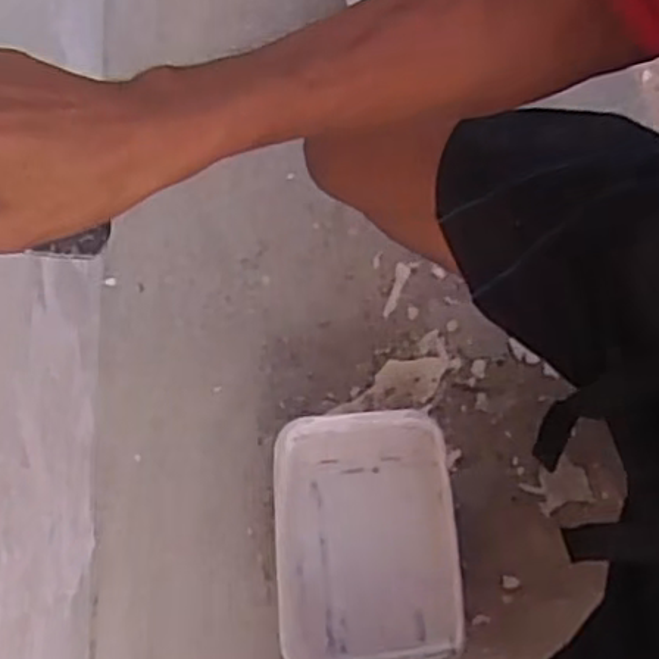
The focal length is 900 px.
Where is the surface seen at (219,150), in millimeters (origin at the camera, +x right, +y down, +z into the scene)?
(-46, -75, 371)

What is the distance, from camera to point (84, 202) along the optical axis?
0.356m

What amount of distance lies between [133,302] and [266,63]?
1.674ft

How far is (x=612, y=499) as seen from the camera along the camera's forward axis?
775 mm

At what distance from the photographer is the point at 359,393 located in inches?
32.60

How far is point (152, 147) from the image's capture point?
1.173 ft

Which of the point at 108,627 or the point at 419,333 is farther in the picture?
the point at 419,333

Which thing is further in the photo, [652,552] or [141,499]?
[141,499]

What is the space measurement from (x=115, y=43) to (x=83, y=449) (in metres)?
0.434

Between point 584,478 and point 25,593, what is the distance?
0.459 metres

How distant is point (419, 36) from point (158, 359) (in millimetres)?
525

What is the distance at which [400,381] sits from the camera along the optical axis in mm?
827

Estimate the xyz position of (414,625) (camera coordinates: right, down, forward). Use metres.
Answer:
(0.069, 0.241, 0.753)

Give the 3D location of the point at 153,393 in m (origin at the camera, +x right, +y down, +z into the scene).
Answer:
(-0.163, 0.059, 0.836)

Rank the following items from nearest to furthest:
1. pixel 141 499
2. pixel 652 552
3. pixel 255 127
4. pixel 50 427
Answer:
pixel 255 127 < pixel 652 552 < pixel 50 427 < pixel 141 499

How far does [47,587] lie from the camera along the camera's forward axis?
688mm

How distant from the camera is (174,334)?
850 millimetres

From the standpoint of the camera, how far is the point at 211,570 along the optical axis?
0.784m

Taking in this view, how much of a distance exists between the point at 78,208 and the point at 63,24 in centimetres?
58.3

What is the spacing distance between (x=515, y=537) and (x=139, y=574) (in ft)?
1.055

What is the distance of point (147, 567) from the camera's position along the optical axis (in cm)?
78.4

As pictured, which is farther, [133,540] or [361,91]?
[133,540]

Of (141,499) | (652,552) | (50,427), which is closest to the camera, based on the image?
(652,552)
